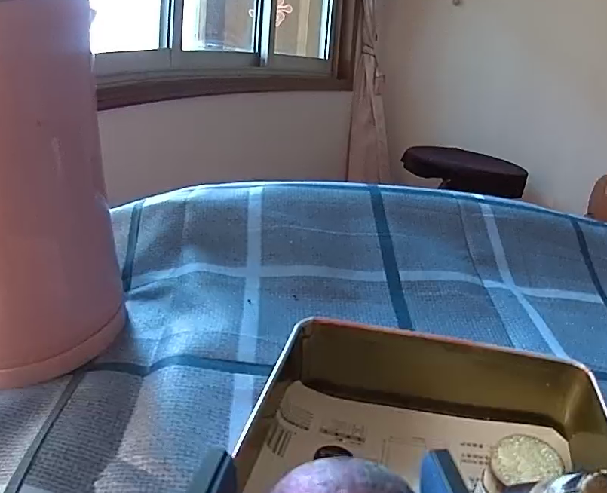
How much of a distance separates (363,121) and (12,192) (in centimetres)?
229.9

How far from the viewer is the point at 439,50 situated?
7.676ft

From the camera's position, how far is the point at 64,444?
18.3cm

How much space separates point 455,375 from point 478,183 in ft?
6.347

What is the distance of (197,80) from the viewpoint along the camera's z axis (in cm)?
136.6

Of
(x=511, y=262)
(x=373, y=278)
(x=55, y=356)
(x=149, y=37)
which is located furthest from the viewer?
(x=149, y=37)

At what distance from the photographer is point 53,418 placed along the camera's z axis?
0.663ft

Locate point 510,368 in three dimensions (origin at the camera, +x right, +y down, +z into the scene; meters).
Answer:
(0.101, 0.057, 0.204)

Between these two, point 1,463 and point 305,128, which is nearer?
point 1,463

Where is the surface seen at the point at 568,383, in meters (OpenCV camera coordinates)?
(0.133, 0.063, 0.195)

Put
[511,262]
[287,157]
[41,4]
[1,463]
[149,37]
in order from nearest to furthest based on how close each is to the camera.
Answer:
[1,463]
[41,4]
[511,262]
[149,37]
[287,157]

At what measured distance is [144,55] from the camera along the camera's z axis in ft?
3.972

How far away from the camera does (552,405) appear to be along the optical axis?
0.204 m

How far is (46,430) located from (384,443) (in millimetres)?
169

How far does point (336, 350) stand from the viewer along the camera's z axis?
0.740 ft

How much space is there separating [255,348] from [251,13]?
1750 millimetres

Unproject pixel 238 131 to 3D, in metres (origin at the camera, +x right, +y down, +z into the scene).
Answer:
(-0.232, -0.420, 1.622)

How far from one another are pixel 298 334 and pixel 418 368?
0.206ft

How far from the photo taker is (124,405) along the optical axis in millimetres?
219

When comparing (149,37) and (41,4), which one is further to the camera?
(149,37)

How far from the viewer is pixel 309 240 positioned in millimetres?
361

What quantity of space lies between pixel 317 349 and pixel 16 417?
16.9cm

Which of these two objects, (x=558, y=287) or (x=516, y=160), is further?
(x=516, y=160)
